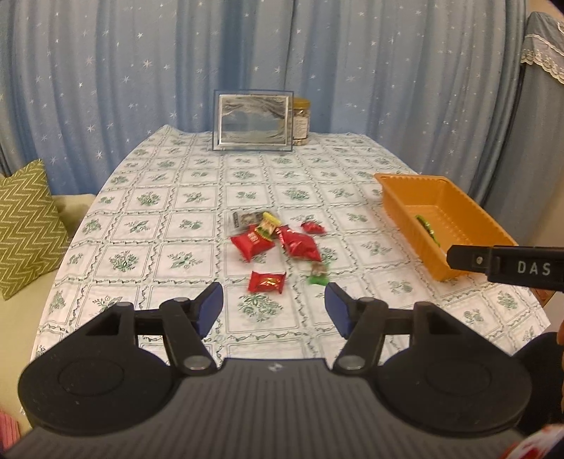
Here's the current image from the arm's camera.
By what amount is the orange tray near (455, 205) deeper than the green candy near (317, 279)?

132 mm

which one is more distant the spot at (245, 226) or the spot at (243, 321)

the spot at (245, 226)

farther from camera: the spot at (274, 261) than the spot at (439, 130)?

nope

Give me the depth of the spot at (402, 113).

981 mm

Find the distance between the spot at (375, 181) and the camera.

603 mm

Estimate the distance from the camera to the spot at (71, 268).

318 mm

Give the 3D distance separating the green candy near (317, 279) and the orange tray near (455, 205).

381 mm

